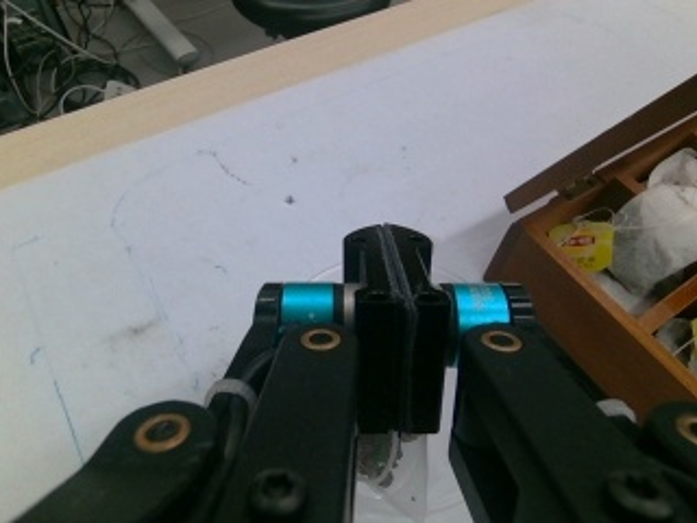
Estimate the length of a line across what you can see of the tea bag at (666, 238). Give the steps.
Real size ~ 3.8 cm
Edges: (640, 193), (684, 267)
Size in pixels = sqrt((684 - 640)**2 + (267 - 193)**2) = 86 px
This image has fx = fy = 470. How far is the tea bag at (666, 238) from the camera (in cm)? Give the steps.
Depth = focal length * real size / size in pixels = 470 * 3.8 / 86 = 20.8 cm
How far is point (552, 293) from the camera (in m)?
0.21
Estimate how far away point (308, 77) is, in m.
0.36
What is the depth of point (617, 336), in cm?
18.9
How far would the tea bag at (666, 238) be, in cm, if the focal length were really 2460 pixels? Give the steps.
Depth = focal length * real size / size in pixels = 2460 * 3.8 / 86 = 108.7 cm
